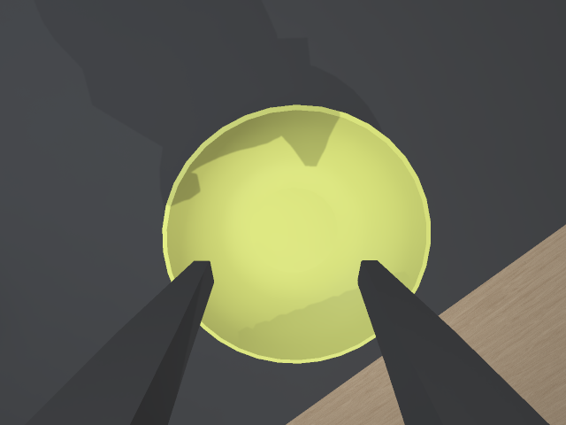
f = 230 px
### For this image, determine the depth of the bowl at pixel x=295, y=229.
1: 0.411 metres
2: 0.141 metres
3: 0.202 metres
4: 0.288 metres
3

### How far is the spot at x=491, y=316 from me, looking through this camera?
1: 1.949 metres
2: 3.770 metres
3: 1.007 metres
3

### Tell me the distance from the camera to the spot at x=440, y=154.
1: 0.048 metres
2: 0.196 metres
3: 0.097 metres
2

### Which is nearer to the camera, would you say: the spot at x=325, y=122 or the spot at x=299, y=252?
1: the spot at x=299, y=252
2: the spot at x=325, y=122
2

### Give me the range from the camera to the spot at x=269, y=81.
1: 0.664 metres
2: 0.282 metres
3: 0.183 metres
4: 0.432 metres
3

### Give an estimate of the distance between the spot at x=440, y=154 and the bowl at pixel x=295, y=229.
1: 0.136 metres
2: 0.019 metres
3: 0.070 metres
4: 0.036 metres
1

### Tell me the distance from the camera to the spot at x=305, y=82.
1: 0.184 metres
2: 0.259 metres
1

